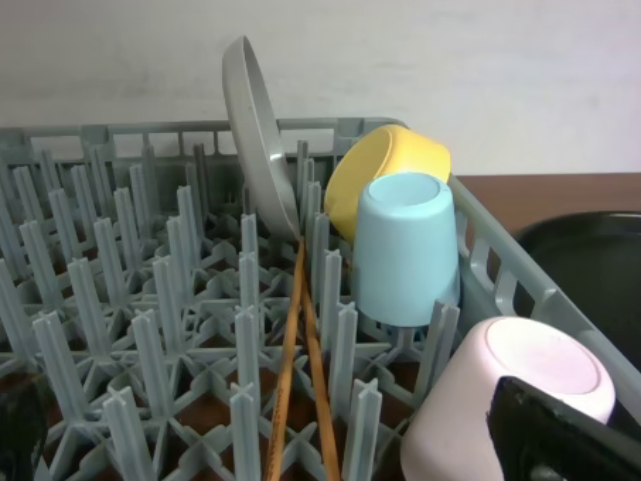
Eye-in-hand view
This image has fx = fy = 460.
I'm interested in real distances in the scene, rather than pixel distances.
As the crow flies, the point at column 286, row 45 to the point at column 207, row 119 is 13.2 centimetres.
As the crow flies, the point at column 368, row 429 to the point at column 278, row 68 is 46.0 centimetres.
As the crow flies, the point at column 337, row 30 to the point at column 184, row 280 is 35.4 centimetres.
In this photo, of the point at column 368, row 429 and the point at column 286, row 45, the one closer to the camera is the point at column 368, row 429.
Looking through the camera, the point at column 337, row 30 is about 53.8 centimetres away.
